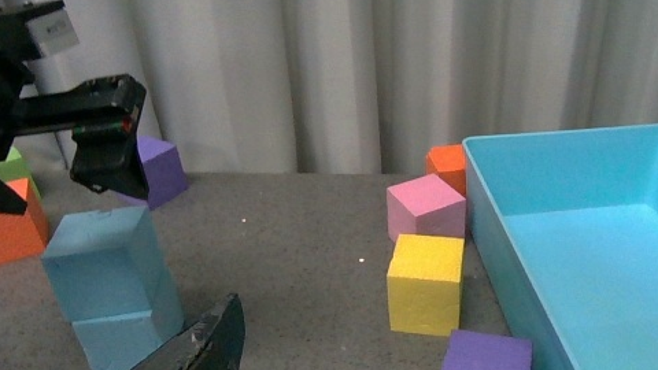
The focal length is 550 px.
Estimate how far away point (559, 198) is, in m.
0.619
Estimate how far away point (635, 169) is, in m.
0.616
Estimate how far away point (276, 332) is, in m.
0.468
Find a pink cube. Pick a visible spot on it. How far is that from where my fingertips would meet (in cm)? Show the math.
Where the fingertips would meet: pixel (454, 308), depth ≈ 10.0 cm
Pink cube: pixel (425, 206), depth ≈ 52.4 cm
Forward = object depth - fingertip depth = 52.4 - 10.0 = 42.4 cm
Right of the fingertips ≈ 0.5 cm
Down from the fingertips ≈ -0.3 cm
Total distance = sqrt(forward^2 + right^2 + down^2) = sqrt(42.4^2 + 0.5^2 + (-0.3)^2) = 42.4 cm
